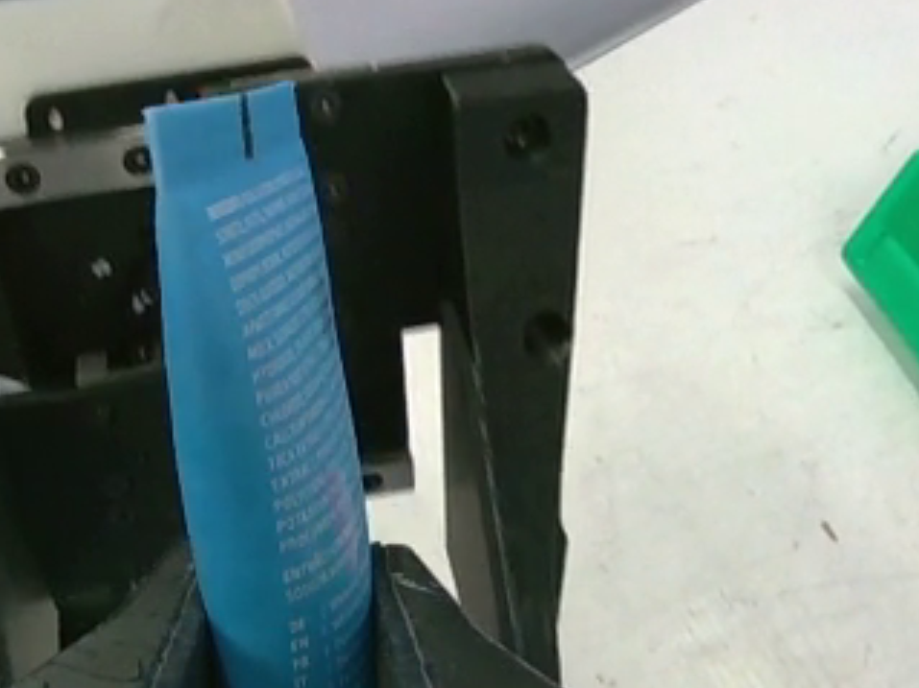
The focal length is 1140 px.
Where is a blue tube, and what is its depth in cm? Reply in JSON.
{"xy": [269, 462], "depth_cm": 11.0}
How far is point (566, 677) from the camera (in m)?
0.56
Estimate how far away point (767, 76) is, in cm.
72.1
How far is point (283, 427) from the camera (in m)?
0.11
